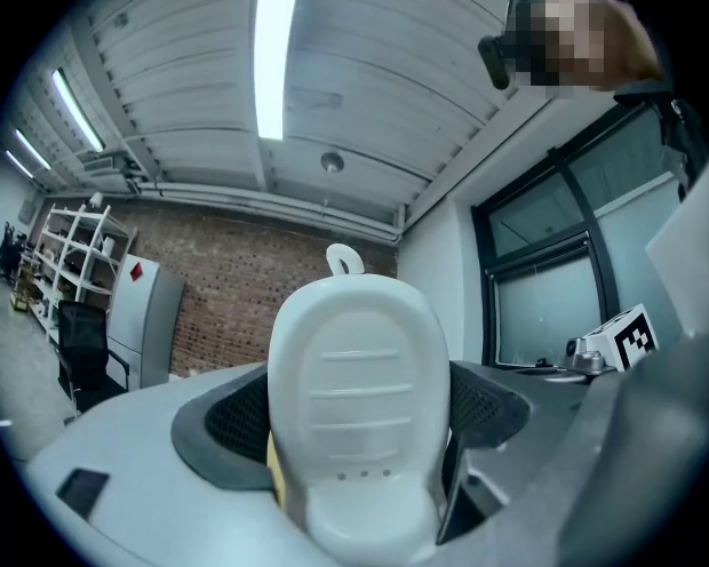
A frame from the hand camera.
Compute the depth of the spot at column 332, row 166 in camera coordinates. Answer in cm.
around 114.8 cm
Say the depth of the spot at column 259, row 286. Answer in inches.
around 70.7 in
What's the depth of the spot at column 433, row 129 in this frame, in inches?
around 41.6 in
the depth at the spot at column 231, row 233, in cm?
around 180.9 cm
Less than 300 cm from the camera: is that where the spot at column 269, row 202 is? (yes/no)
yes
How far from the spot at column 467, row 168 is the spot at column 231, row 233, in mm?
around 2558 mm
